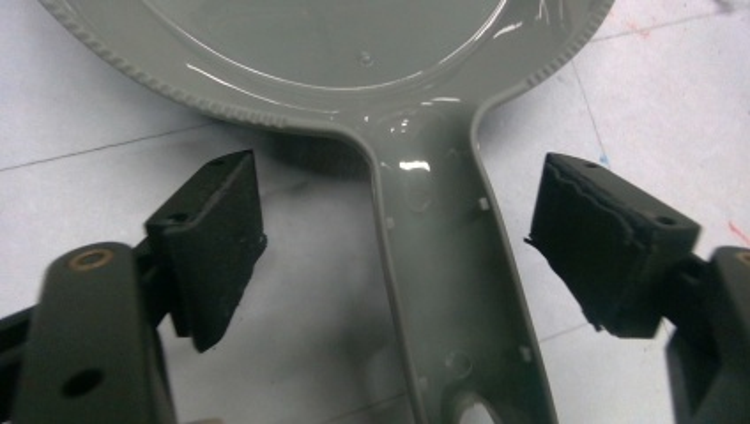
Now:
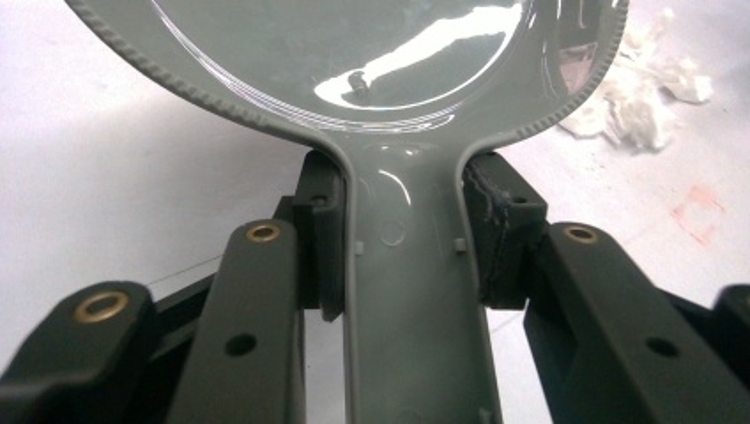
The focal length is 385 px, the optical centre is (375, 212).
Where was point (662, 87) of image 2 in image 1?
out of view
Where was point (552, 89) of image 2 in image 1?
moved
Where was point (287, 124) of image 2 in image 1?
moved
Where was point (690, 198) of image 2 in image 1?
out of view
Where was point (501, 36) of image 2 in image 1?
out of view
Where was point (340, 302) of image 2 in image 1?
on the gripper
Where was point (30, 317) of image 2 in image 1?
out of view
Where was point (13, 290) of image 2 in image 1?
out of view
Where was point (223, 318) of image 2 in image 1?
on the gripper
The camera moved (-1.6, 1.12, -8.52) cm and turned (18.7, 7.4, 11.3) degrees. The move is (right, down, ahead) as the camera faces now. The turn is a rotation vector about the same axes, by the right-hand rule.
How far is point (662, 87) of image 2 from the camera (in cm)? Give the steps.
Same point in image 1: out of view, so can't triangulate
Depth ≈ 31.9 cm
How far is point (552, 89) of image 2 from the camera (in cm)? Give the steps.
Same point in image 1: it moved, so can't triangulate
Depth ≈ 12.1 cm
